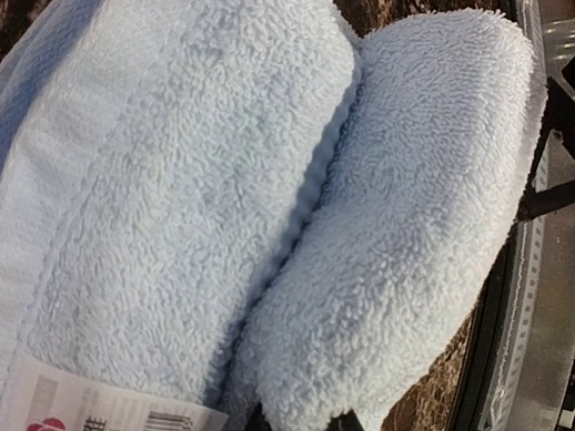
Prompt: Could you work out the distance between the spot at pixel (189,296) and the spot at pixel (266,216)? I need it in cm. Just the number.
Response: 2.6

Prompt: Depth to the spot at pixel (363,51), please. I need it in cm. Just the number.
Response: 9.8

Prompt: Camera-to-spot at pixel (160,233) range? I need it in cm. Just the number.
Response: 7.6

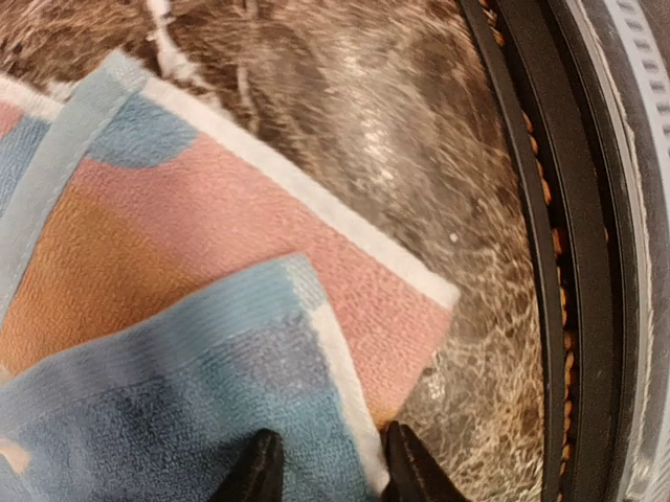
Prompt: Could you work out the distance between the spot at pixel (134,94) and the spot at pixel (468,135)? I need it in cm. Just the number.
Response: 9.7

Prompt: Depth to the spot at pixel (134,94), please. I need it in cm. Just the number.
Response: 8.0

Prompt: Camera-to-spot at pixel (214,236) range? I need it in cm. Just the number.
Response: 8.4

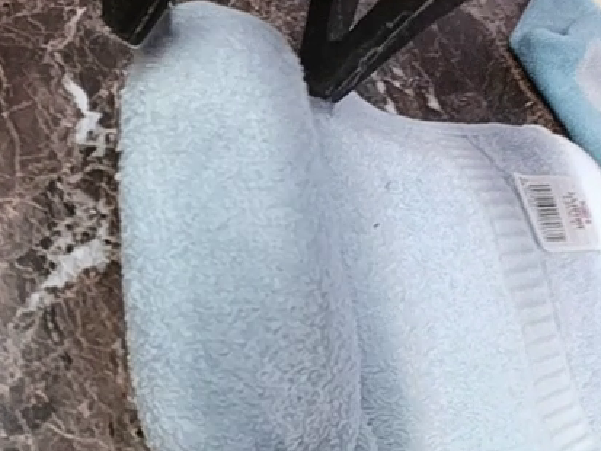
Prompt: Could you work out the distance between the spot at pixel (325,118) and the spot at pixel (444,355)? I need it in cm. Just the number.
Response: 7.9

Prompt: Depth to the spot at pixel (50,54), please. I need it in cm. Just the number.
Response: 14.2

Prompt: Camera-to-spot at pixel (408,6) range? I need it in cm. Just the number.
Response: 10.8

